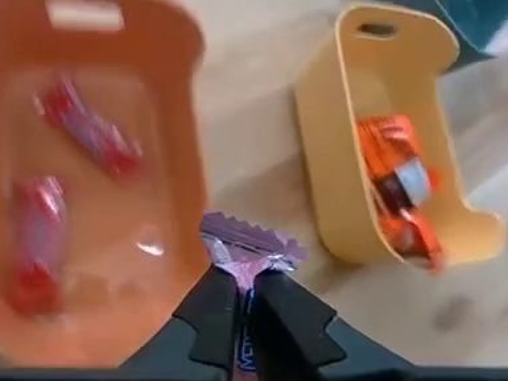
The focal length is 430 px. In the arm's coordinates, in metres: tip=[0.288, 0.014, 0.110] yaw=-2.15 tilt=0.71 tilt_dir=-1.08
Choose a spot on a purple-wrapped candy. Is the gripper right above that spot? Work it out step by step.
Purple-wrapped candy: at (246, 247)
Going straight down, the gripper lands at: (135, 302)
Error right in the picture: about -0.002 m
Error up in the picture: about 0.008 m
Picture right, in the arm's axes = (cos(yaw), sin(yaw)) = (cos(-2.15), sin(-2.15)) = (-0.547, -0.837)
Picture up, in the arm's axes = (-sin(yaw), cos(yaw)) = (0.837, -0.547)
Move = error right * picture right + error up * picture up = -0.002 * (-0.547, -0.837) + 0.008 * (0.837, -0.547) = (0.008, -0.003) m
Target = tip + move = (0.288, 0.014) + (0.008, -0.003) = (0.296, 0.011) m
Distance to move = sqrt(0.008^2 + (-0.003)^2) = 0.009 m
Lined up (within 0.02 m)? 0.009 < 0.02, so yes
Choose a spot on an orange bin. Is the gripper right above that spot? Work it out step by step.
Orange bin: at (78, 165)
Going straight down, the gripper lands at: (135, 302)
Error right in the picture: about -0.033 m
Error up in the picture: about 0.070 m
Picture right, in the arm's axes = (cos(yaw), sin(yaw)) = (cos(-2.15), sin(-2.15)) = (-0.547, -0.837)
Picture up, in the arm's axes = (-sin(yaw), cos(yaw)) = (0.837, -0.547)
Move = error right * picture right + error up * picture up = -0.033 * (-0.547, -0.837) + 0.070 * (0.837, -0.547) = (0.077, -0.011) m
Target = tip + move = (0.288, 0.014) + (0.077, -0.011) = (0.365, 0.003) m
Distance to move = sqrt(0.077^2 + (-0.011)^2) = 0.078 m
Lined up (within 0.02 m)? 0.078 >= 0.02, so no
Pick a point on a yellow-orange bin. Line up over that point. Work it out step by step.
Yellow-orange bin: at (391, 139)
Going straight down, the gripper lands at: (135, 302)
Error right in the picture: about 0.150 m
Error up in the picture: about 0.101 m
Picture right, in the arm's axes = (cos(yaw), sin(yaw)) = (cos(-2.15), sin(-2.15)) = (-0.547, -0.837)
Picture up, in the arm's axes = (-sin(yaw), cos(yaw)) = (0.837, -0.547)
Move = error right * picture right + error up * picture up = 0.150 * (-0.547, -0.837) + 0.101 * (0.837, -0.547) = (0.002, -0.181) m
Target = tip + move = (0.288, 0.014) + (0.002, -0.181) = (0.290, -0.167) m
Distance to move = sqrt(0.002^2 + (-0.181)^2) = 0.181 m
Lined up to begin with (within 0.02 m)? 0.181 >= 0.02, so no
